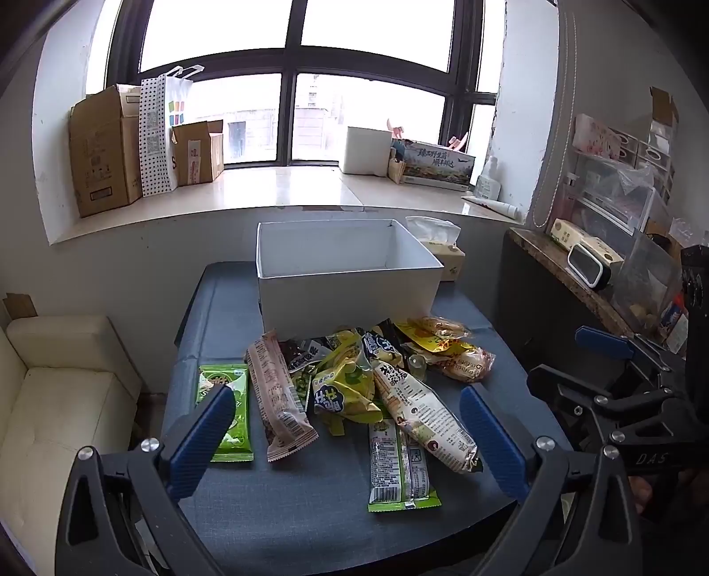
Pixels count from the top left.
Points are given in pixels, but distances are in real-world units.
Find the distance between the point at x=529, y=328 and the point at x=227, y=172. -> 1481 mm
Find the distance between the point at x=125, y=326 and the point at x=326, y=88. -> 1119 mm
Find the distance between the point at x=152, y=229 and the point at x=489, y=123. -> 1213 mm
